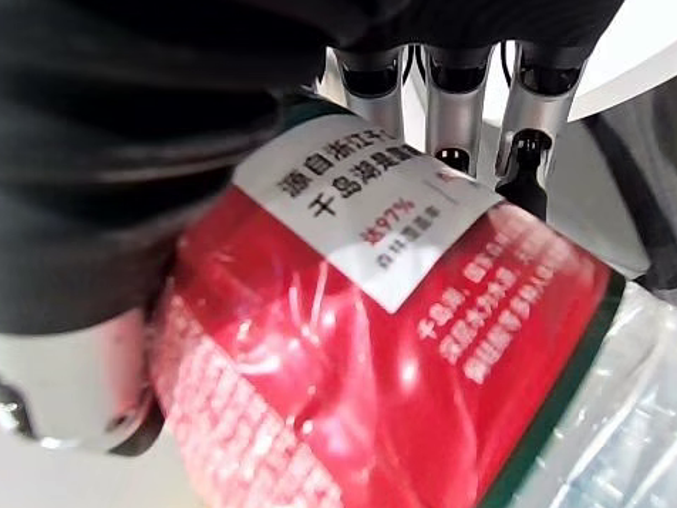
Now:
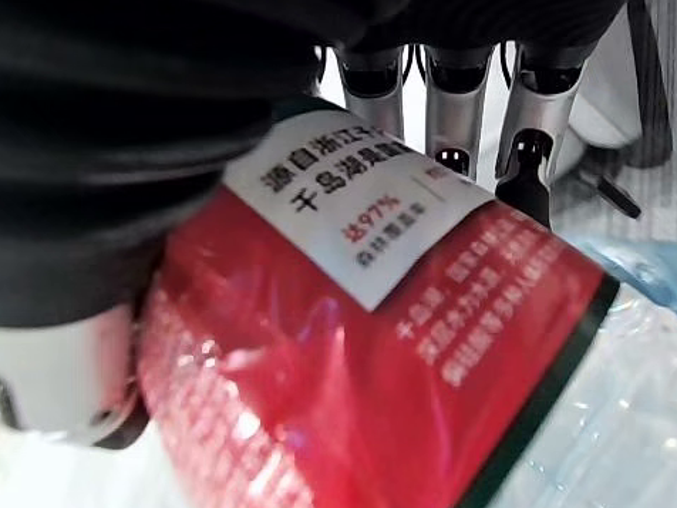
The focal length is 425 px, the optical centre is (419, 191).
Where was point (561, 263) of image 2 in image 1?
on the gripper
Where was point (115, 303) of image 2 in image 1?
on the gripper
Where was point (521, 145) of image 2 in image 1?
on the gripper
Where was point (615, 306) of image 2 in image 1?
on the gripper
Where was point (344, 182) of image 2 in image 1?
moved
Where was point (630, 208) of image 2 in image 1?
hidden
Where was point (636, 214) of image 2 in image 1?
out of view
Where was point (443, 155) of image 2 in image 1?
on the gripper
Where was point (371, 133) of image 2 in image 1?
on the gripper
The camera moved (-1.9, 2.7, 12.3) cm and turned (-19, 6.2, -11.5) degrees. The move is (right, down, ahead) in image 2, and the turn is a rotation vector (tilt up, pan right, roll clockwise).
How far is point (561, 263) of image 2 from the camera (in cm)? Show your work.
Same point in image 1: it moves with the camera, so can't triangulate
Estimated depth ≈ 7.5 cm
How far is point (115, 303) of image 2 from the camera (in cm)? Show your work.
Same point in image 1: it moves with the camera, so can't triangulate
Estimated depth ≈ 6.5 cm
